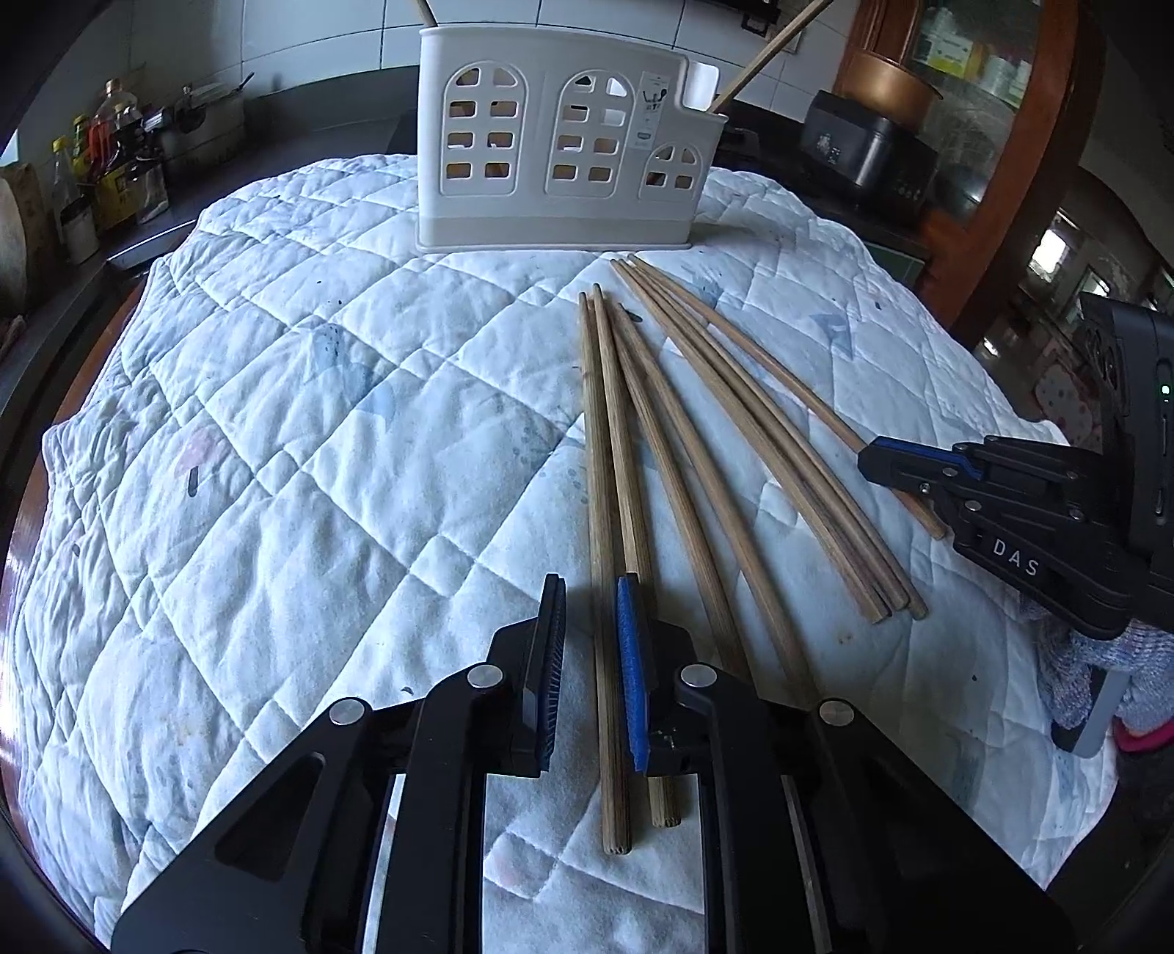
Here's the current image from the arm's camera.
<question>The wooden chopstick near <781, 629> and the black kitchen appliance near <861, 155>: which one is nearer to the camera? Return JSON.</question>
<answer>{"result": "wooden chopstick"}</answer>
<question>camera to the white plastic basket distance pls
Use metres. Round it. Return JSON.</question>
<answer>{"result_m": 0.20}</answer>
